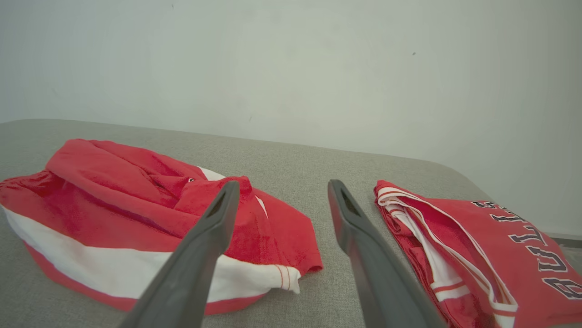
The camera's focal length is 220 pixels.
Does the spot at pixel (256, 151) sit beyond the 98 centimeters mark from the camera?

no

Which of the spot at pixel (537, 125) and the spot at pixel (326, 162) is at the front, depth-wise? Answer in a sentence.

It's the spot at pixel (326, 162).

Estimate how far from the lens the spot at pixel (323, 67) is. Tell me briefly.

Roughly 54.7 centimeters from the viewpoint.

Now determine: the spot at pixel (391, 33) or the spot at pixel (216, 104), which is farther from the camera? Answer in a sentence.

It's the spot at pixel (216, 104).

